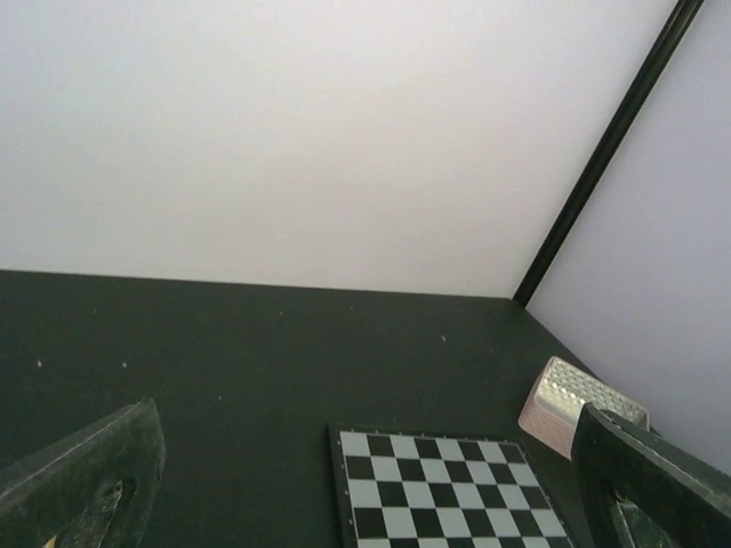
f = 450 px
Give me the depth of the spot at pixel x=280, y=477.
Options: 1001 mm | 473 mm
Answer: 473 mm
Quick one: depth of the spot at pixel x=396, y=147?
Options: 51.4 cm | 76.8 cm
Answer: 76.8 cm
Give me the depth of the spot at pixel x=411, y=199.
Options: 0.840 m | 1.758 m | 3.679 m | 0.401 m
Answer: 0.840 m
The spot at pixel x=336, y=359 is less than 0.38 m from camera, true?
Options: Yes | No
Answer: No
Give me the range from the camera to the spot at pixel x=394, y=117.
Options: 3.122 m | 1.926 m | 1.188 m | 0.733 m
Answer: 0.733 m
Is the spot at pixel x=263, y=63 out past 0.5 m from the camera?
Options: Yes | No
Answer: Yes
